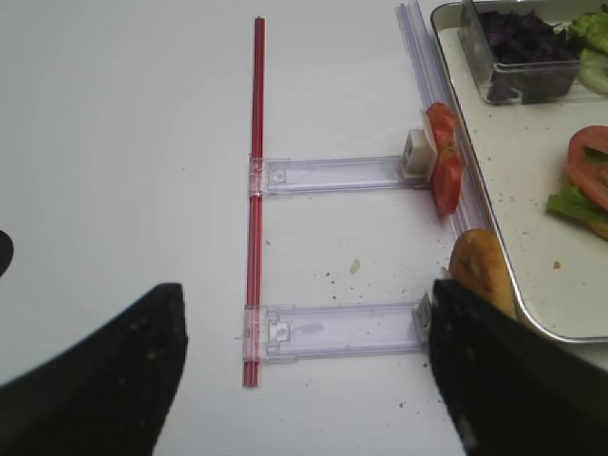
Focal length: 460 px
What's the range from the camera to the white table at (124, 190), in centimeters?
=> Approximately 40.6 centimeters.
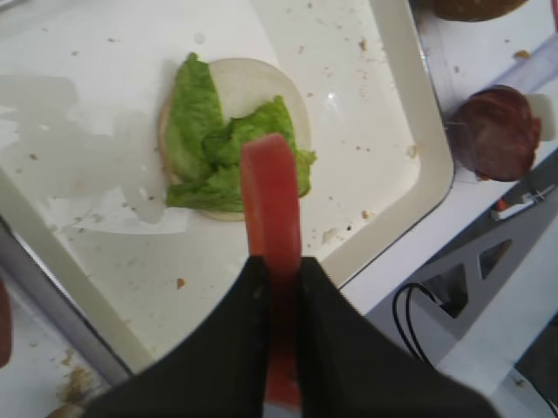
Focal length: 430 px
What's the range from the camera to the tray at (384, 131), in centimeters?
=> Approximately 31.0 centimeters.
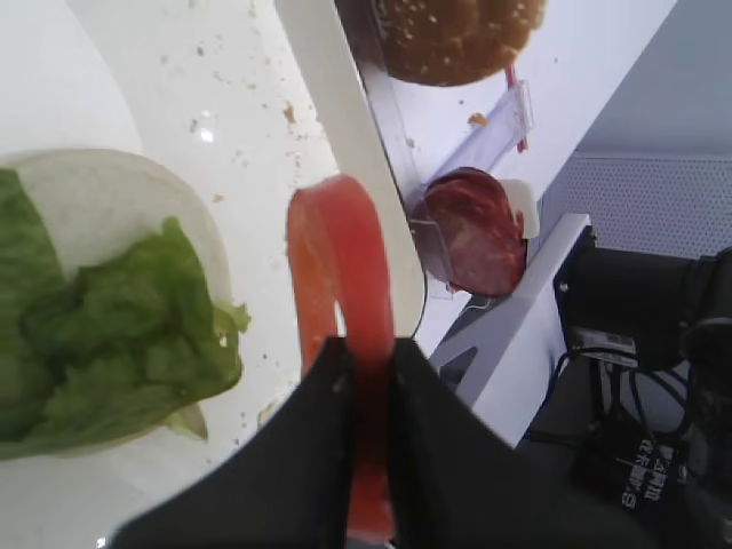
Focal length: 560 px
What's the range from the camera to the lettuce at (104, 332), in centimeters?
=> Approximately 17.0 centimeters.
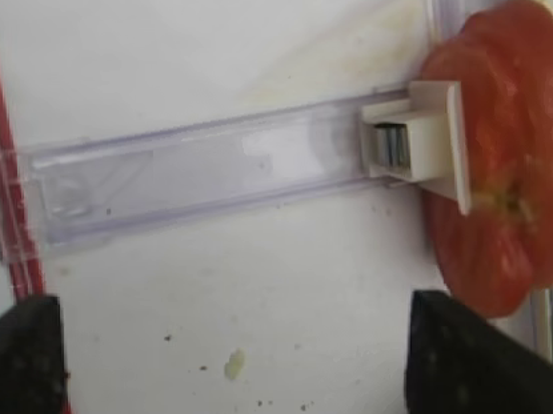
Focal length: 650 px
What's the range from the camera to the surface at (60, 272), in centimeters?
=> Approximately 23.2 centimeters.
